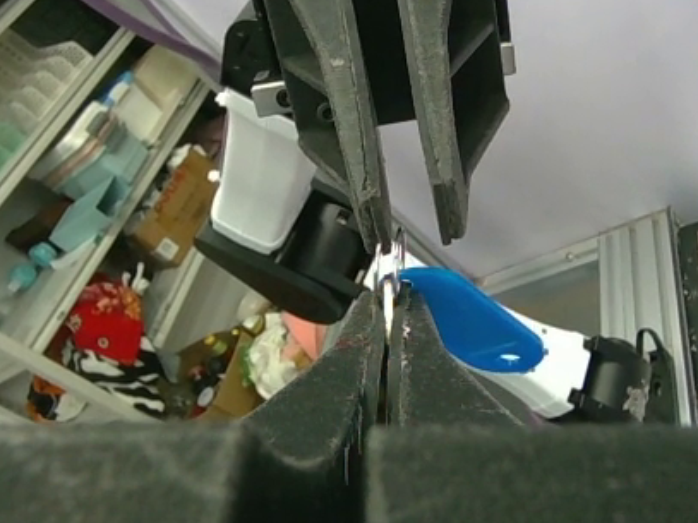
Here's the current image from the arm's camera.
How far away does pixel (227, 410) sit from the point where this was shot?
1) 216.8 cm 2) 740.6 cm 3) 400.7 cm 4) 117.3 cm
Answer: 1
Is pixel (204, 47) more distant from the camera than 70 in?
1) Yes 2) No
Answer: 2
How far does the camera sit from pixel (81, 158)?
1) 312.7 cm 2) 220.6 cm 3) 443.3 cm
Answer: 2
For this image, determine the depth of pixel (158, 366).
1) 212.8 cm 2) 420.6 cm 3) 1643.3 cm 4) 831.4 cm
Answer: 1
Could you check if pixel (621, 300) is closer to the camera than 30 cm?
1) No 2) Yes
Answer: 1
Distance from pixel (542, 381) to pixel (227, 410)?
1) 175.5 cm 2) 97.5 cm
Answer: 1
